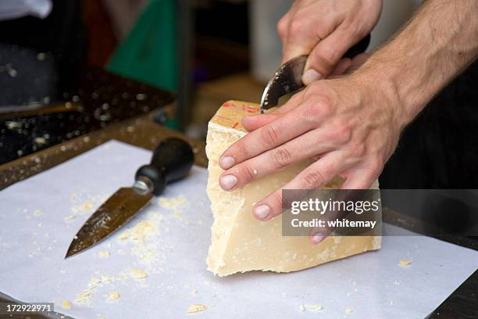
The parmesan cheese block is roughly 18 centimetres across.
